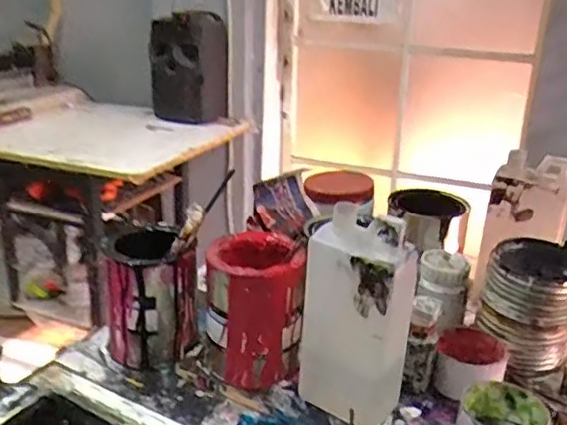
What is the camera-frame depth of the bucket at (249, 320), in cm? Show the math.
Opposite edges: (256, 231), (256, 390)
Actual size parallel to the image plane ≈ 18.1 cm
Apparent size = 390 - 231 = 159 px
Focal length ≈ 610 px
Distance from the camera = focal length * actual size / apparent size = 610 * 18.1 / 159 = 69.4 cm
